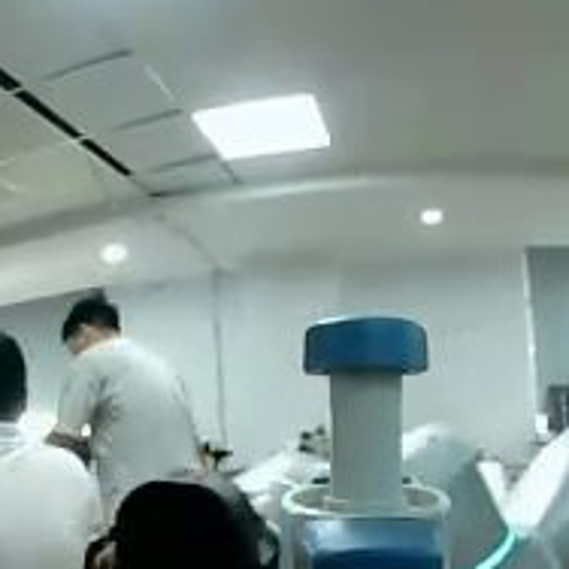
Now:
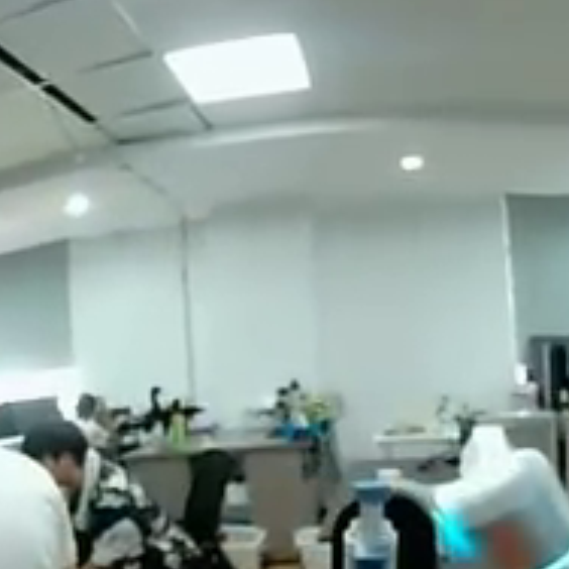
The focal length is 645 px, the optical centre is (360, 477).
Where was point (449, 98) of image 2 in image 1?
[462, 154]
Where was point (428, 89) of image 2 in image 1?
[441, 145]
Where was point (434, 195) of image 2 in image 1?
[455, 249]
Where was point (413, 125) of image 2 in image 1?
[429, 180]
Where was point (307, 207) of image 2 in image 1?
[334, 260]
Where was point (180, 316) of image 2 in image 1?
[211, 363]
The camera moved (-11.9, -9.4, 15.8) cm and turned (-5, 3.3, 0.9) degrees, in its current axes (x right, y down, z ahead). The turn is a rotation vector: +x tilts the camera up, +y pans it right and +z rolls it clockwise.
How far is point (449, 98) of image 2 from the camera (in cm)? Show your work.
Match in image 1: (462, 154)
Lens distortion: too large to triangulate
Depth by eye ≈ 310.6 cm
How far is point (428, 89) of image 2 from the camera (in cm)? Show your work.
Match in image 1: (441, 145)
Lens distortion: too large to triangulate
Depth by eye ≈ 298.5 cm
